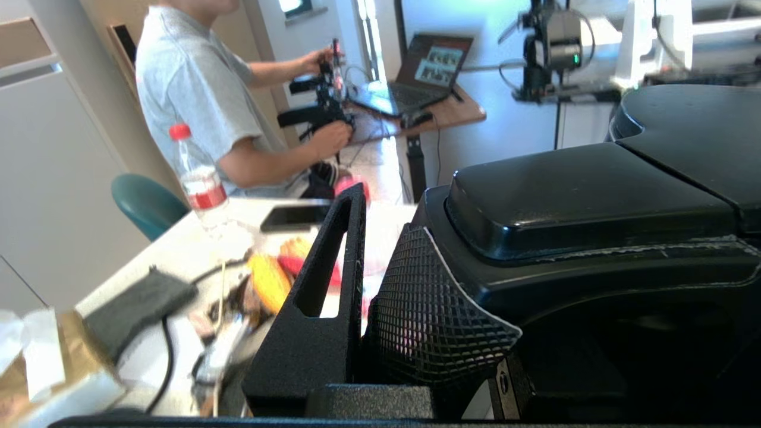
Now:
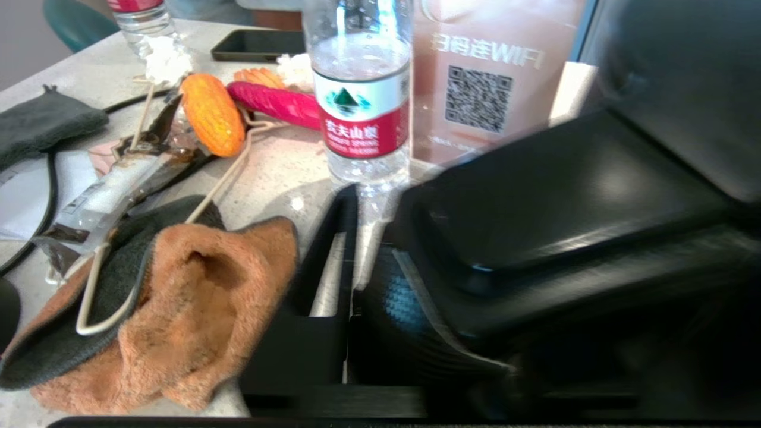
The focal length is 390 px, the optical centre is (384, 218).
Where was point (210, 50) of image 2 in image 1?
[259, 225]
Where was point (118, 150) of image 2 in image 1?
[209, 314]
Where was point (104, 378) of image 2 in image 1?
out of view
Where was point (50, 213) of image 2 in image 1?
[171, 365]
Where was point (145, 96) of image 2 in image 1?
[218, 268]
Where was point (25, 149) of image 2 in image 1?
[148, 320]
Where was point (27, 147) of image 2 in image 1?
[150, 318]
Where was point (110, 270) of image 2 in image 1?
[224, 404]
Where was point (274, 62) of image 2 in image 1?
[306, 230]
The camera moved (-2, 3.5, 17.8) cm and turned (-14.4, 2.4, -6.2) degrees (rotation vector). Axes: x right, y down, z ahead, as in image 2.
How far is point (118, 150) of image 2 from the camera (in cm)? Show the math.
Same point in image 1: (209, 314)
Lens distortion: small
Without the rotation = (209, 314) rotated by (14.4, -2.4, 6.2) degrees = (189, 195)
Parallax in x = 189 - 118 = 71 px
Pixels from centre = 189 - 384 = -195 px
Depth = (focal length × move right - pixels from centre × move ahead) / parallax = (390 × (-2) - (-195) × 17.8) / 71 = (-780 - (-3471)) / 71 = 2691 / 71 = 37.9 cm
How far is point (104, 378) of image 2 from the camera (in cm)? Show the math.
Same point in image 1: out of view, so can't triangulate
Estimated depth ≈ 21.2 cm
